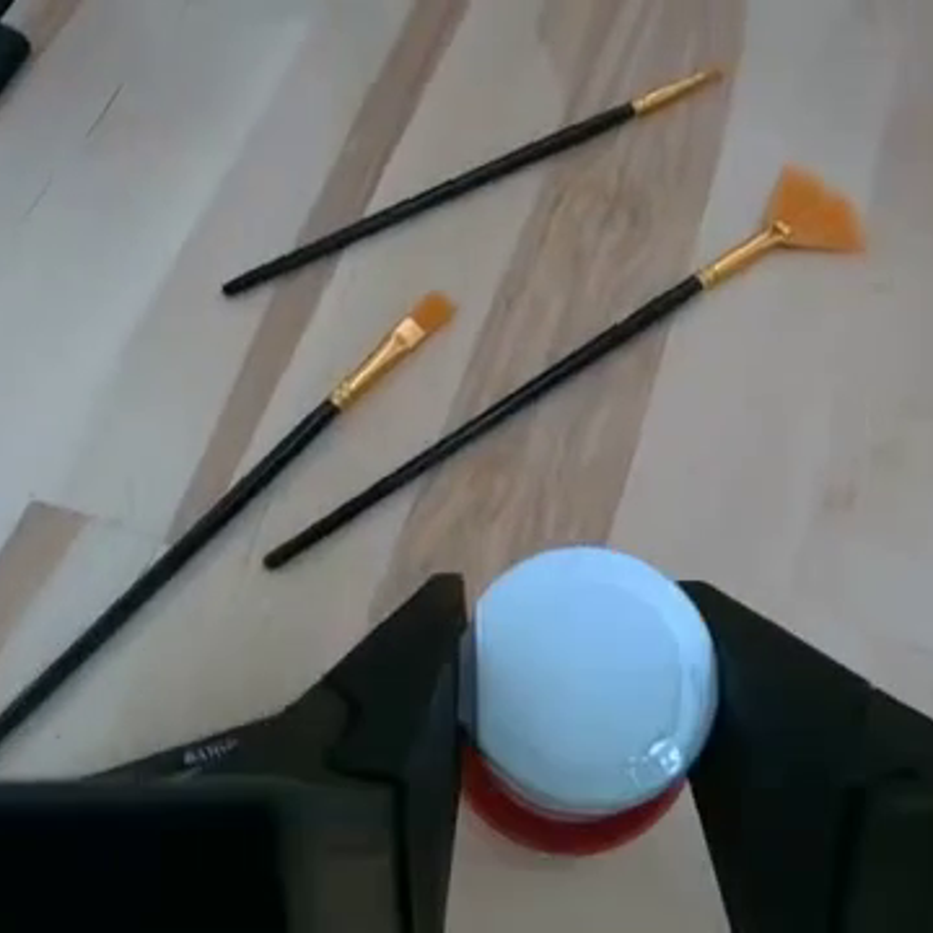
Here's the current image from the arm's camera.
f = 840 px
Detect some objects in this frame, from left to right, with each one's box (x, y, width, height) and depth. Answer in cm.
- black handled paintbrush: [223, 70, 497, 225]; 24.4 cm
- black handled paintbrush: [264, 168, 599, 402]; 23.3 cm

